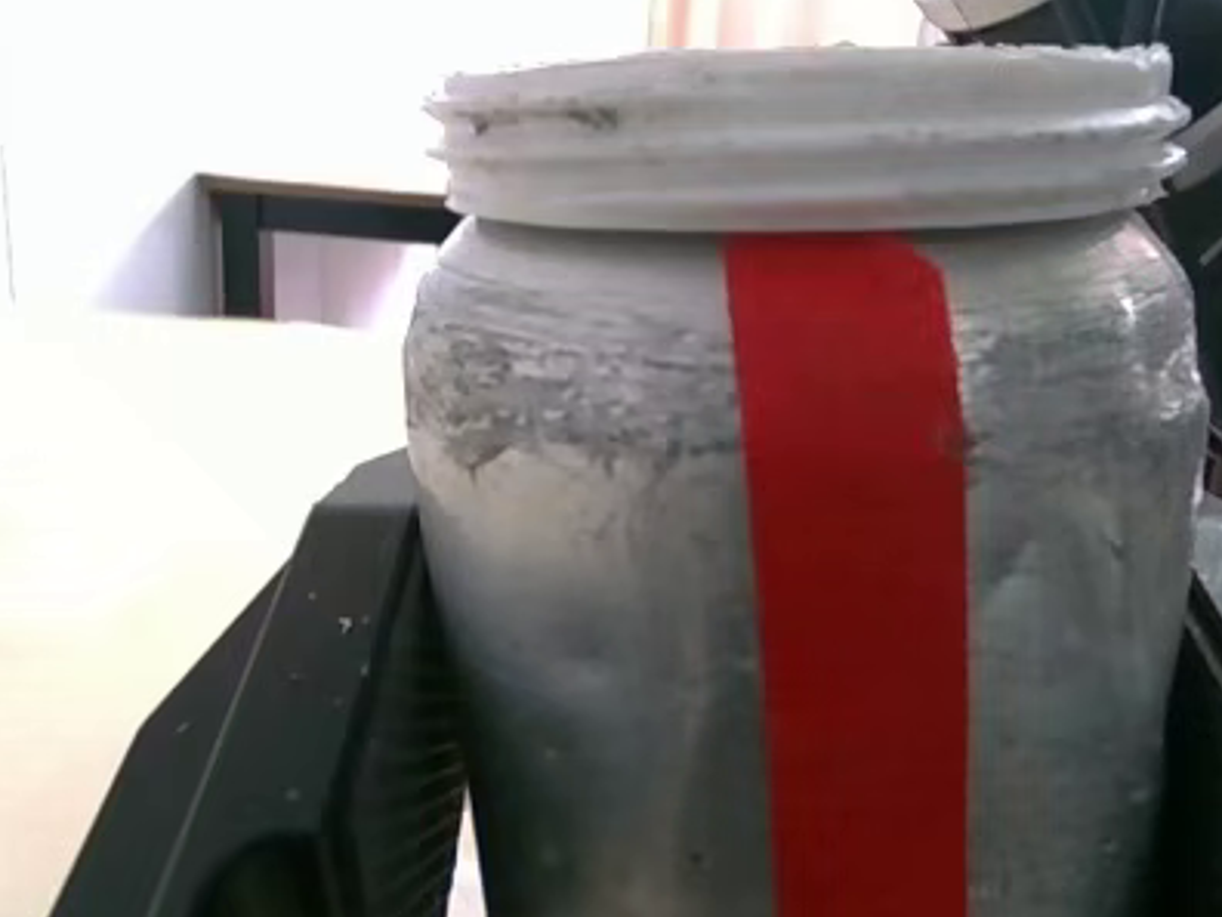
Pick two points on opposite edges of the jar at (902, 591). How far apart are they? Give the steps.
Actual size: about 4.2 cm
Edge pixels: (436, 591), (1183, 591)
Size in pixels = 1183 - 436 = 747 px
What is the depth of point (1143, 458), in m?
0.06
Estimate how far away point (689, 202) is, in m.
0.06
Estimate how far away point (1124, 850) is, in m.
0.07
